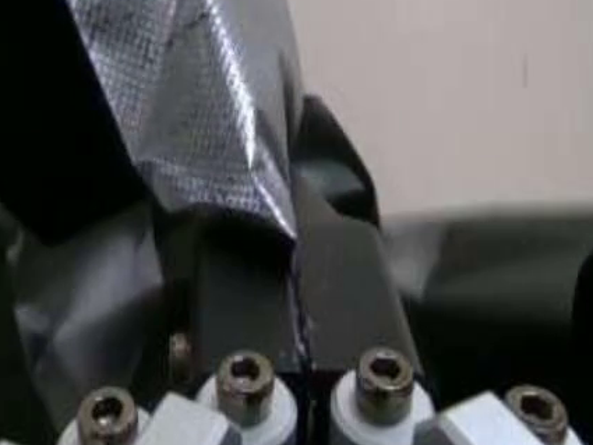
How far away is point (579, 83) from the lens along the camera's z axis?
2.225 ft

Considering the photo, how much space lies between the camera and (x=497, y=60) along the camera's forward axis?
2.029ft

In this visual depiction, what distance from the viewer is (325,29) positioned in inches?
20.54

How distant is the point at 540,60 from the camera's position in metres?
0.65

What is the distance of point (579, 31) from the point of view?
0.68 metres

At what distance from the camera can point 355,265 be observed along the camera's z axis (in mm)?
132

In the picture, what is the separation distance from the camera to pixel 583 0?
2.216ft

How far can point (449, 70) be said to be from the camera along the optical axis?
59.0cm

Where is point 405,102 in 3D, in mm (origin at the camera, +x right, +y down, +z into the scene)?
(86, -73, 565)

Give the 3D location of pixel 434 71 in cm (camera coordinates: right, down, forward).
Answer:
(11.2, -9.3, 58.1)

